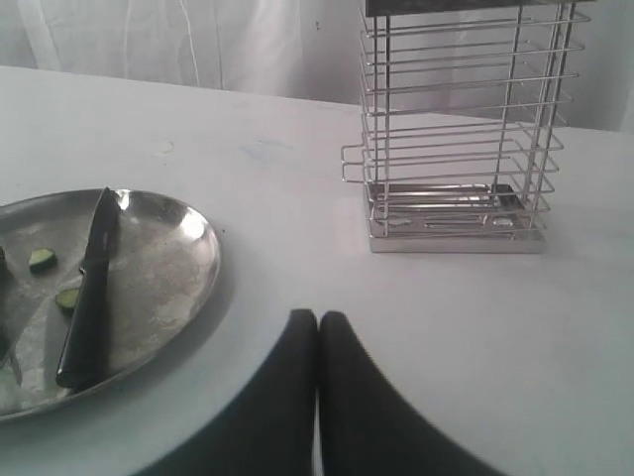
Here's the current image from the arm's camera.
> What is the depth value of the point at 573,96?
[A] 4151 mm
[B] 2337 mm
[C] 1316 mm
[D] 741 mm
[D] 741 mm
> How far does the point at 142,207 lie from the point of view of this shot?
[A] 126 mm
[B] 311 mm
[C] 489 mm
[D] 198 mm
[C] 489 mm
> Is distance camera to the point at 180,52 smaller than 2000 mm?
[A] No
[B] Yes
[B] Yes
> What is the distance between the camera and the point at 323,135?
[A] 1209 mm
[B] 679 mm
[B] 679 mm
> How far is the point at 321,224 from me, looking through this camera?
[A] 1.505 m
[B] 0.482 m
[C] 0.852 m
[B] 0.482 m
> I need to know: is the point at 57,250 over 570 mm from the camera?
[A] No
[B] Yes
[A] No
